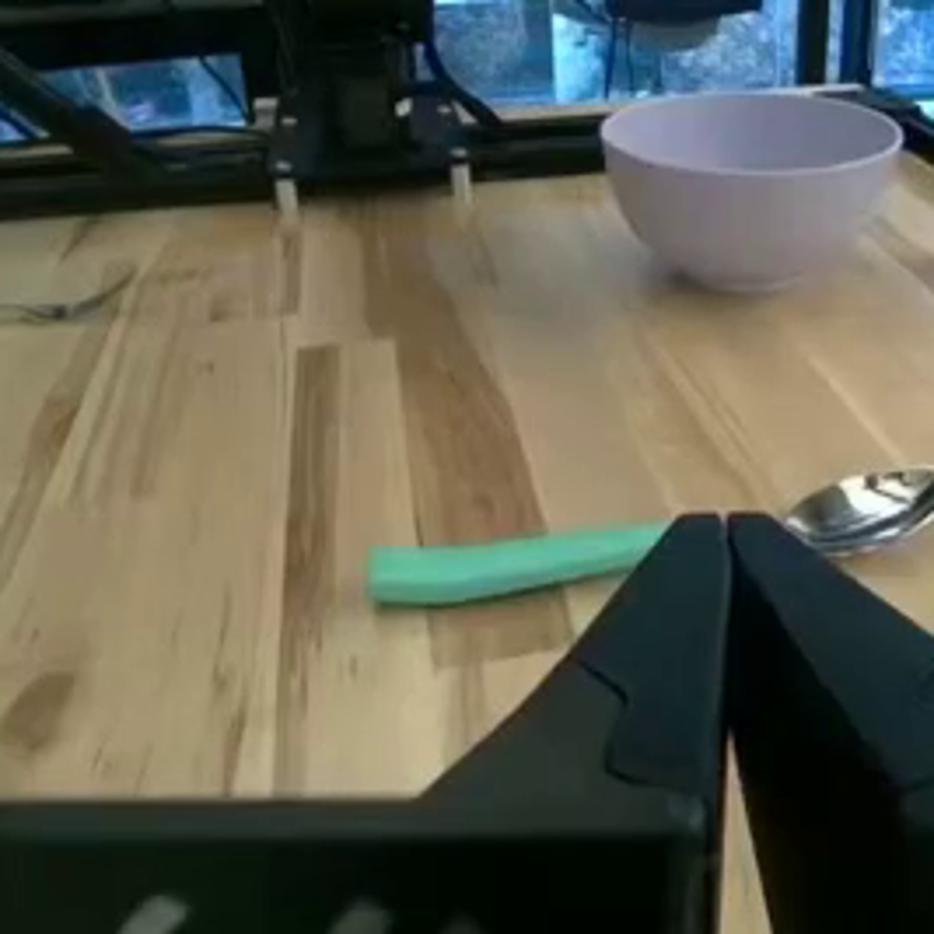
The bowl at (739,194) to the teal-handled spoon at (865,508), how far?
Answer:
7.4 inches
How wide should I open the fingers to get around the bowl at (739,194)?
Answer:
5.0 inches
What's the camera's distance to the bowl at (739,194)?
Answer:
20.4 inches
